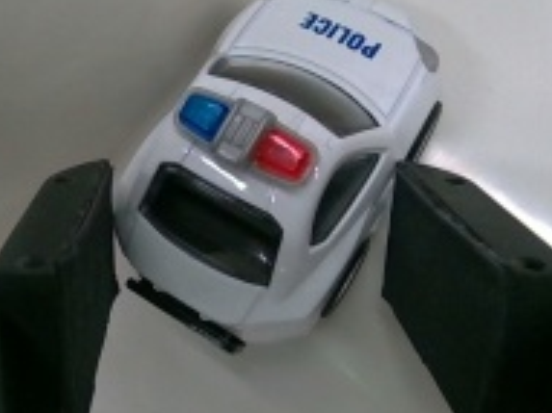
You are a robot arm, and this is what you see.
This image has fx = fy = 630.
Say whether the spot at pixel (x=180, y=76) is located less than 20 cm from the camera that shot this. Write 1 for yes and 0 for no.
1

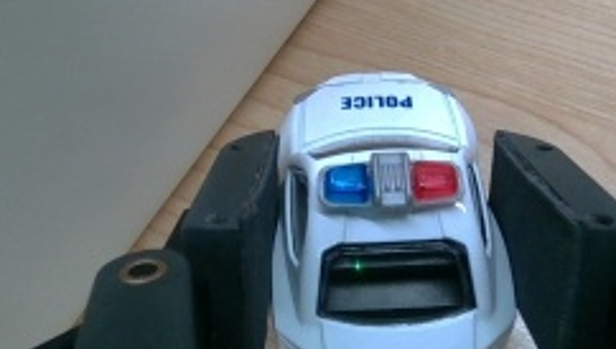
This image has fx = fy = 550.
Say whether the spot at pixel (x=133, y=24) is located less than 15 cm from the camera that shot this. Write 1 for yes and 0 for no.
1

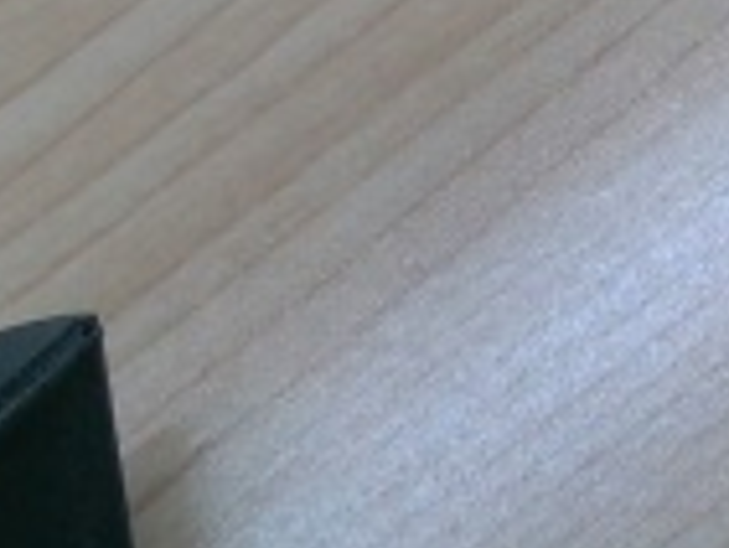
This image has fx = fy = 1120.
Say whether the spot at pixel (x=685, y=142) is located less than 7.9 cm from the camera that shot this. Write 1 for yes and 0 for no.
0

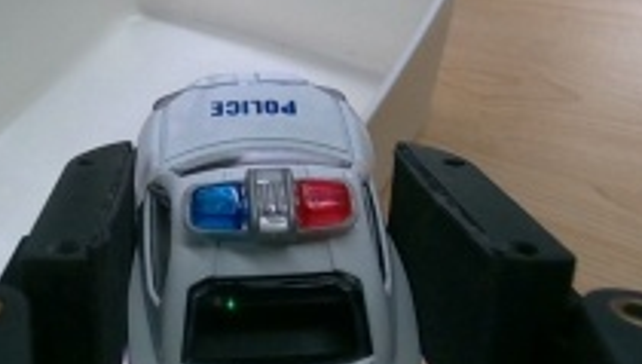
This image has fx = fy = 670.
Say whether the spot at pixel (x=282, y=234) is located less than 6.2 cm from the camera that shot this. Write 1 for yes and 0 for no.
0

